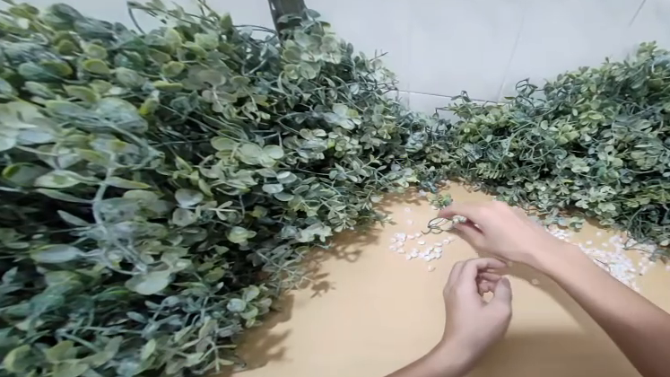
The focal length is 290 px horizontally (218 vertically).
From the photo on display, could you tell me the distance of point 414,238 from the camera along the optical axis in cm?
38.9

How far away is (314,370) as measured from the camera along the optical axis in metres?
0.283

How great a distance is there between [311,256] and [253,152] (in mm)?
186

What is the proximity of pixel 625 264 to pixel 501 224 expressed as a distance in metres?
0.260

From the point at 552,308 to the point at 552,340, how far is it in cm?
4.9

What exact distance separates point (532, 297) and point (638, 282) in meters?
0.166

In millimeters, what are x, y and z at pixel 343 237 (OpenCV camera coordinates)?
(11, 87, 416)

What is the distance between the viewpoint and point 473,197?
0.453 metres

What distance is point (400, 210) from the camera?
1.443 feet

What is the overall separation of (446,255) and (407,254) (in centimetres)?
5.2

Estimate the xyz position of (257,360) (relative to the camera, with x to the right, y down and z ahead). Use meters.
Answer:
(-0.071, 0.214, 0.305)

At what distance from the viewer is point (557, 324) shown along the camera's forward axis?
0.240 m

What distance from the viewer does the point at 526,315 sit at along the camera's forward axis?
10.29 inches

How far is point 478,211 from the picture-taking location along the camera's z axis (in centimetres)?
26.4

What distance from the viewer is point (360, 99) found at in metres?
0.407

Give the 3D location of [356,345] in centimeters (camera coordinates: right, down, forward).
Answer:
(1.6, 21.0, 29.2)

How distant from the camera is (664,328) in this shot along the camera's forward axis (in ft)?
0.427
